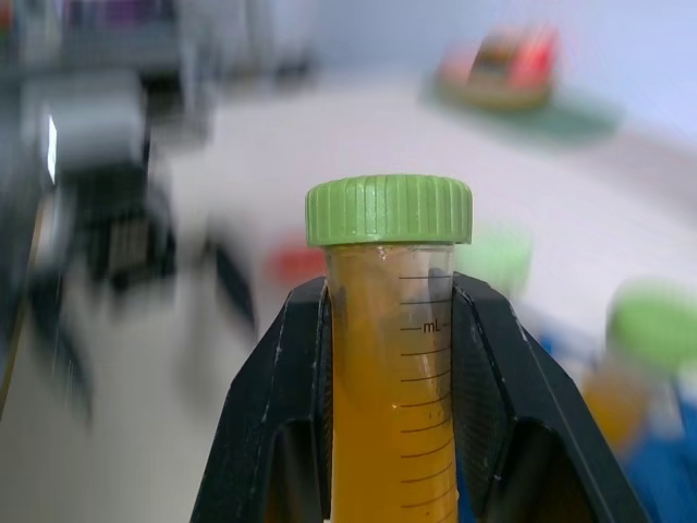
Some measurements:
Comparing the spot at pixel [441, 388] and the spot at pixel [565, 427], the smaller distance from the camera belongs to the spot at pixel [565, 427].
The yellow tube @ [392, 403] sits 0.084 m from the camera.
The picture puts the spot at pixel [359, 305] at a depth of 0.084 m.
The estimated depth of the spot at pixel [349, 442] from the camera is 0.088 m.
